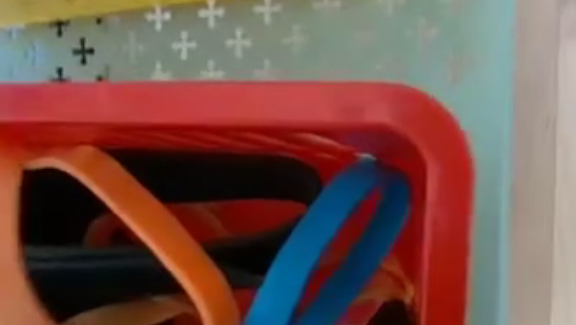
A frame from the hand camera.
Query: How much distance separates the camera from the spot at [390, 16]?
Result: roughly 5.4 in
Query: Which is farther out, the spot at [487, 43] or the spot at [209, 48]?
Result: the spot at [209, 48]
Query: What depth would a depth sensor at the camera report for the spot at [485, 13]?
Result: roughly 5.1 in
